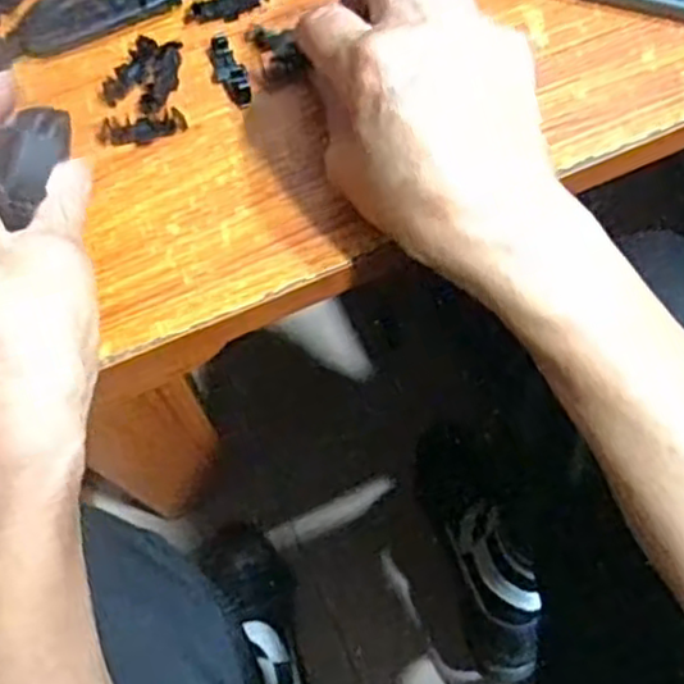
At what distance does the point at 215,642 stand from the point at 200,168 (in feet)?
1.531

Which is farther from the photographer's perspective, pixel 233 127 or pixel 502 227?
pixel 233 127

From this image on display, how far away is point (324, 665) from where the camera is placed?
35.55 inches

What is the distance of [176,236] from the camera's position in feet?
1.176

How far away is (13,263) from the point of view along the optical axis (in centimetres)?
27.8

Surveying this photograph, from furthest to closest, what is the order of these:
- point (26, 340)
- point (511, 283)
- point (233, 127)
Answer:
1. point (233, 127)
2. point (511, 283)
3. point (26, 340)

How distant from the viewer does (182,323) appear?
347mm

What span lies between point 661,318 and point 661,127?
9.9 cm

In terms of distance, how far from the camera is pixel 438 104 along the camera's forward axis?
0.993 ft

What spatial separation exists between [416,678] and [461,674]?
46 millimetres

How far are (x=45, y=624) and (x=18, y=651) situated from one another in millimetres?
10

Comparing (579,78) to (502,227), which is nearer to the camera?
(502,227)

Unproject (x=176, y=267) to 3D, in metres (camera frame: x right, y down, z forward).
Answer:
(-0.066, -0.031, 0.355)

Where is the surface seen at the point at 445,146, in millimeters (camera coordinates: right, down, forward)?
(37, -69, 303)

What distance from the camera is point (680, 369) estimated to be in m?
0.324

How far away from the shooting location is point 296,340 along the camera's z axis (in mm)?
962

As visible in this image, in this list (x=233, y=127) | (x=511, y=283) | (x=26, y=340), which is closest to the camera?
(x=26, y=340)

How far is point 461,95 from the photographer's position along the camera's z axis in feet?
1.011

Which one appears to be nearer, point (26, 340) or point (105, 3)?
point (26, 340)

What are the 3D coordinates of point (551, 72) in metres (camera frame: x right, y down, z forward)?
(0.095, -0.122, 0.382)

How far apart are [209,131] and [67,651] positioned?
0.208 metres

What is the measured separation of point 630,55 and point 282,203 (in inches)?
6.96

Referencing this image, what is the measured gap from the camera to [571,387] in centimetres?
31.7
